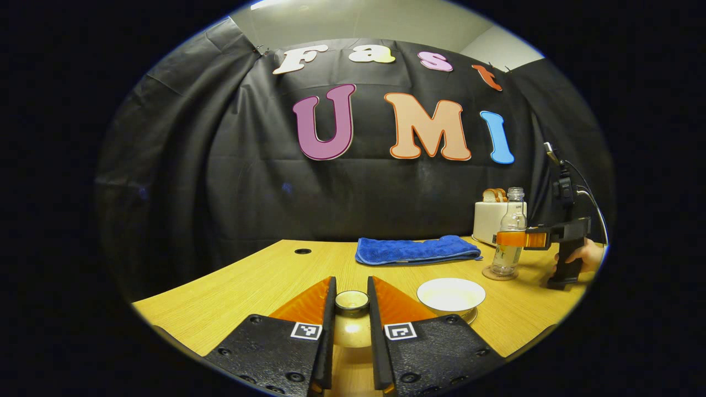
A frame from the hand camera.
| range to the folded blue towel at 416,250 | 39.4 cm |
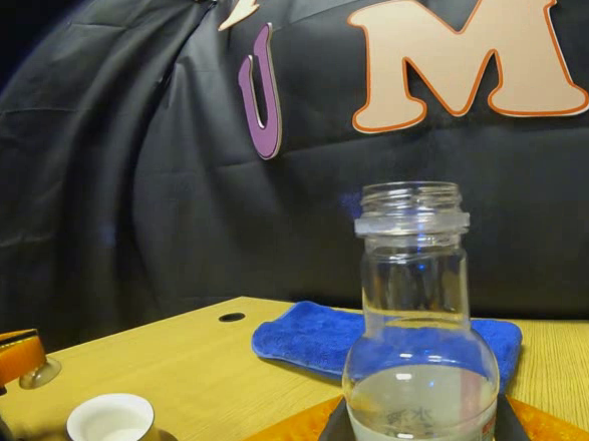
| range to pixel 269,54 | 54.9 cm |
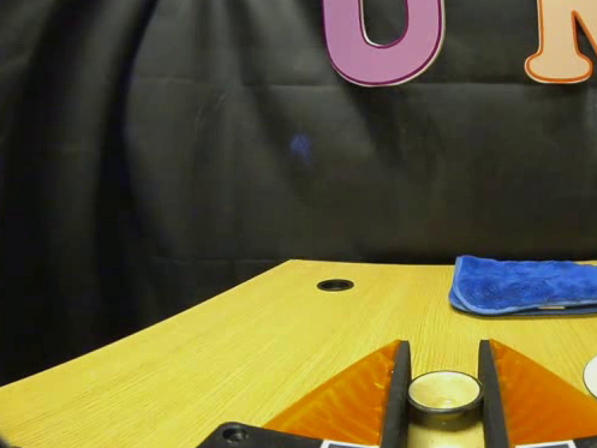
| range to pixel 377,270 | 58.7 cm |
